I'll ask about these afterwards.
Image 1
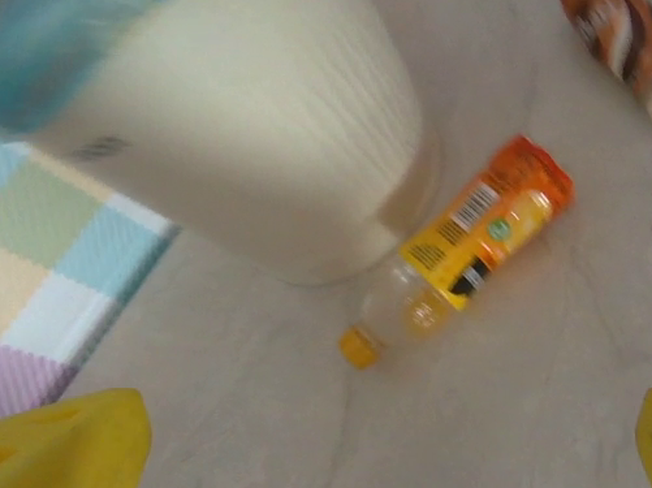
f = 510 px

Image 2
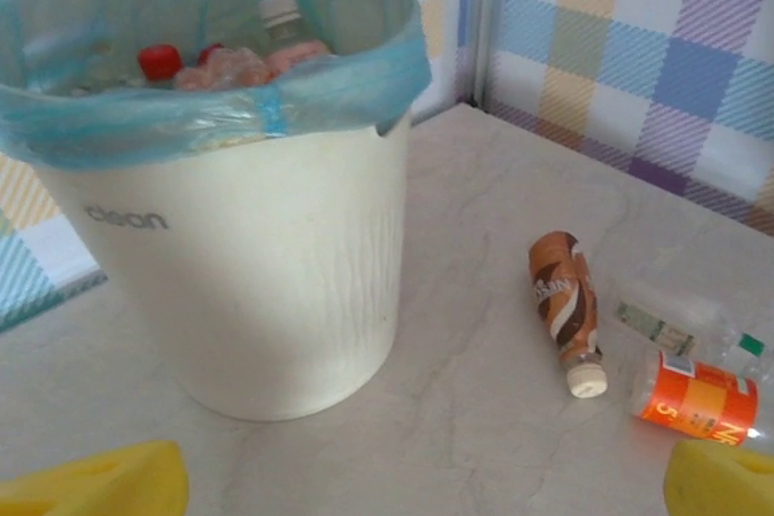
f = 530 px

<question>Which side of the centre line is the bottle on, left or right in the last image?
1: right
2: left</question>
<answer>1</answer>
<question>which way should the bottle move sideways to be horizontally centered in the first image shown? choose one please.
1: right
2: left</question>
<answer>2</answer>
